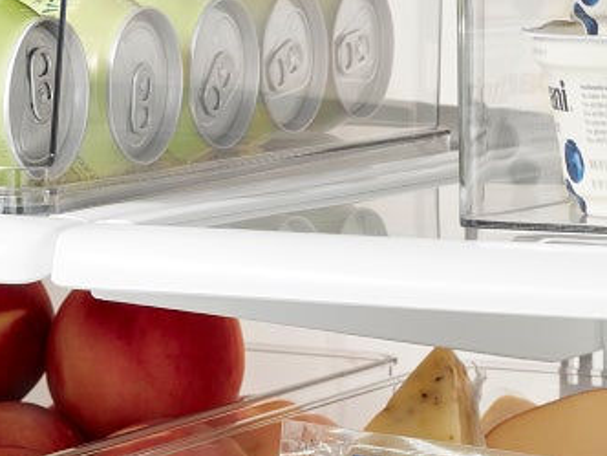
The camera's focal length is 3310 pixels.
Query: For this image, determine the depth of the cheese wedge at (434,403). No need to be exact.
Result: approx. 1137 millimetres
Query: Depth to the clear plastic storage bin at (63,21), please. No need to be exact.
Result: approx. 1064 millimetres
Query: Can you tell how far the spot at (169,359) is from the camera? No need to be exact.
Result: approx. 1204 millimetres
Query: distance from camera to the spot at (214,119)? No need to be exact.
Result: approx. 1127 millimetres
